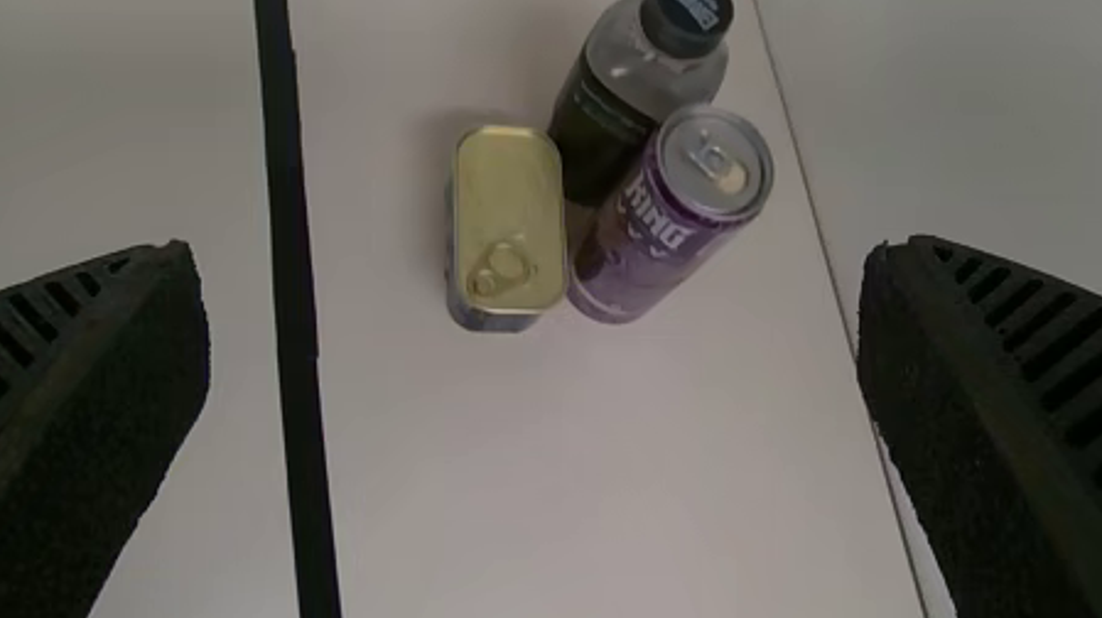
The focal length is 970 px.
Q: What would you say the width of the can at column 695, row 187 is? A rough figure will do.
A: About 5 centimeters across.
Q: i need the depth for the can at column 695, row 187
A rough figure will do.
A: Estimated at 41 centimeters.
